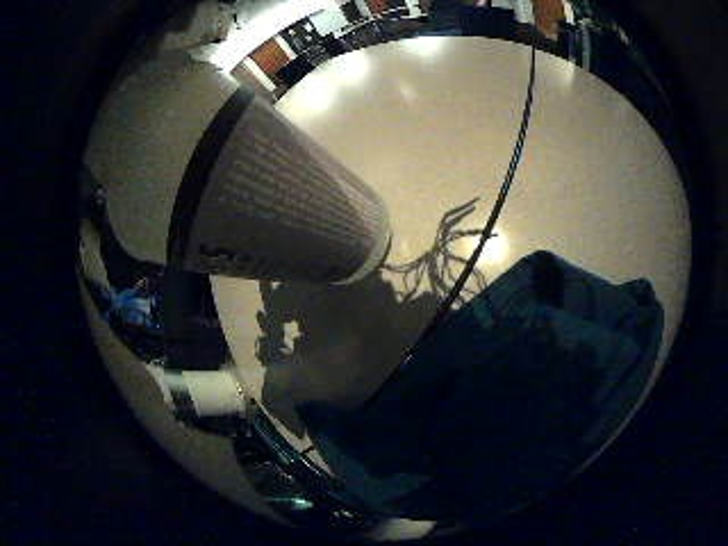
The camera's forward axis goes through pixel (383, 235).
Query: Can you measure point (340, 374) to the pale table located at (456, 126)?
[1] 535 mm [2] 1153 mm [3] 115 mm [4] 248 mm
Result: [4]
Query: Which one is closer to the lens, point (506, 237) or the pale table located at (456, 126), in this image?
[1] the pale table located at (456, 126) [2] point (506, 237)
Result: [2]
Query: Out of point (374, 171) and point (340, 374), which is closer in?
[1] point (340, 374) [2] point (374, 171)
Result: [1]
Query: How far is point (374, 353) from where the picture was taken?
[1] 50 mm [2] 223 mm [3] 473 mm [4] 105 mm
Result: [4]
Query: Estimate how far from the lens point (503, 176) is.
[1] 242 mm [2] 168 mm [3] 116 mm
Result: [3]
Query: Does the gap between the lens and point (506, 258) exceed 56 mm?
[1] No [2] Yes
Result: [2]
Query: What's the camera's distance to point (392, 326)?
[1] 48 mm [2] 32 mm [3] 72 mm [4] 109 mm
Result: [4]
